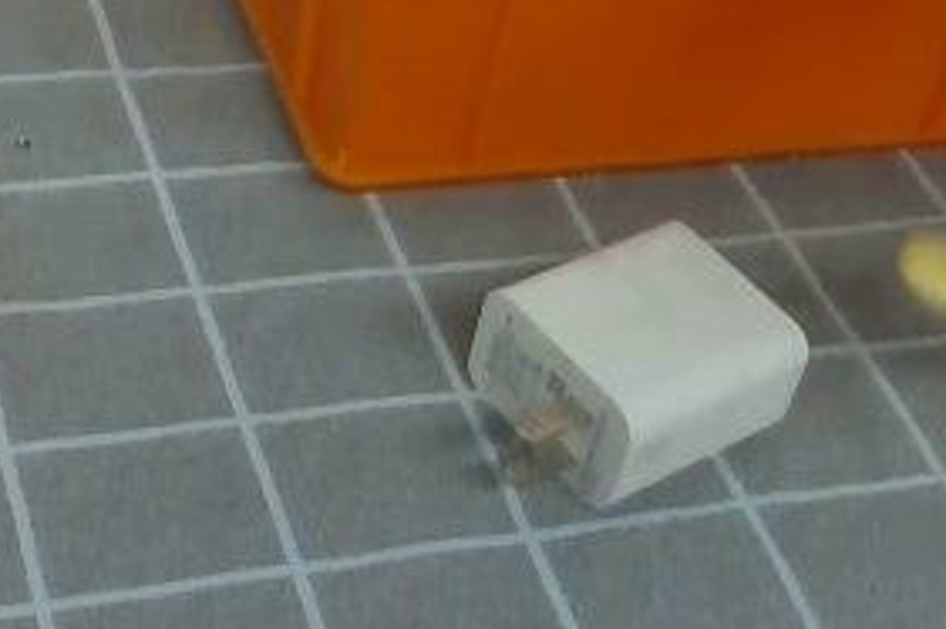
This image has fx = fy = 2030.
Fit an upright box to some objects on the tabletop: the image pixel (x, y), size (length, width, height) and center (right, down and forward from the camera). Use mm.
white power adapter: [627, 364]; [61, 48, 31]; [34, 14, 439] mm

